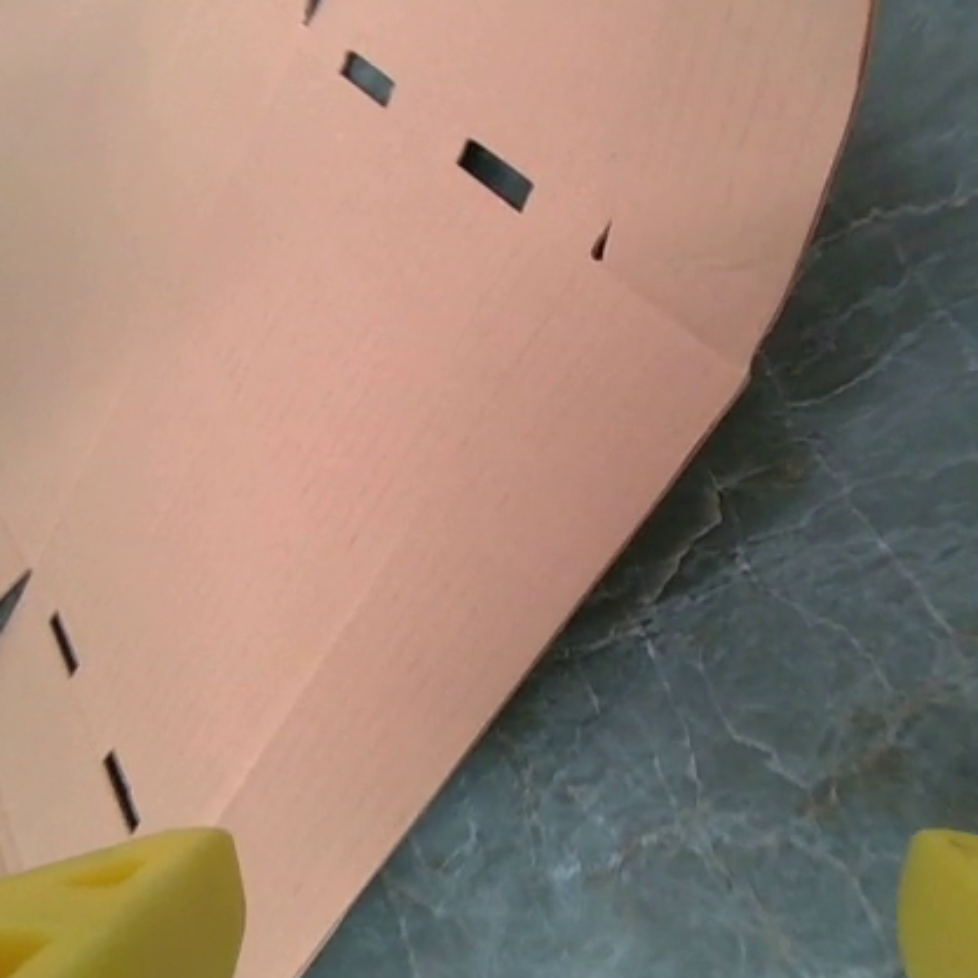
Give me the side offset to the sheet at (327,395), measured from the fingertips. [cm]
left 4.6cm

How far does the hand need to go straight ahead to be even with the sheet at (327,395), in cm?
10.0cm

Does the hand have to go higher or lower in its camera image to point at the sheet at (327,395)?
up

